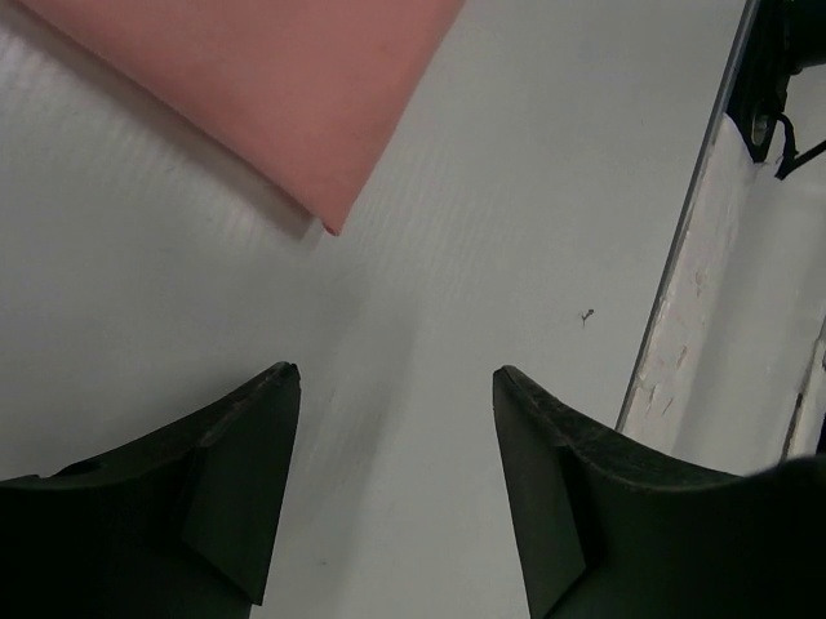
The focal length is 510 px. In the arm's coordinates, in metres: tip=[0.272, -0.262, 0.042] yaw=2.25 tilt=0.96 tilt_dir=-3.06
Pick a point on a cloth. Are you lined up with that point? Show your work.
Cloth: pixel (302, 84)
Spot straight below the gripper: (340, 353)
Offset right in the image ≈ -0.019 m
Offset up in the image ≈ 0.081 m
Image right, in the arm's axes = (cos(yaw), sin(yaw)) = (cos(2.25), sin(2.25)) = (-0.628, 0.778)
Image up, in the arm's axes = (-sin(yaw), cos(yaw)) = (-0.778, -0.628)
Move = offset right * image right + offset up * image up = -0.019 * (-0.628, 0.778) + 0.081 * (-0.778, -0.628) = (-0.051, -0.066) m
Goal = tip + move = (0.272, -0.262) + (-0.051, -0.066) = (0.221, -0.328) m
Distance to move = sqrt((-0.051)^2 + (-0.066)^2) = 0.083 m
Lined up (within 0.02 m)? 0.083 >= 0.02, so no
